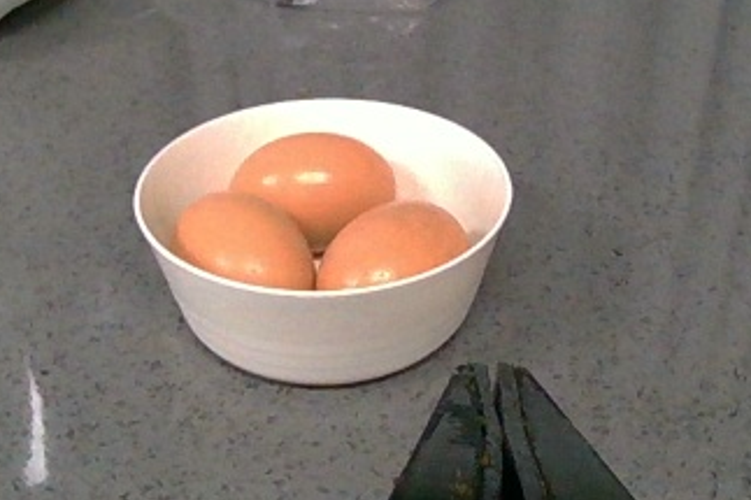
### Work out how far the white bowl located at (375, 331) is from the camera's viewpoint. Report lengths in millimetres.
Looks like 263mm.

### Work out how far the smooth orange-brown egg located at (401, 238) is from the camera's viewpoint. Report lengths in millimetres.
Looks like 275mm.

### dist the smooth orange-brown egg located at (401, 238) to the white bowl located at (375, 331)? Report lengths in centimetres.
About 2.9cm apart.

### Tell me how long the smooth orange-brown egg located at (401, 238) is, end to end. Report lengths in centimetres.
About 4.4cm, I think.

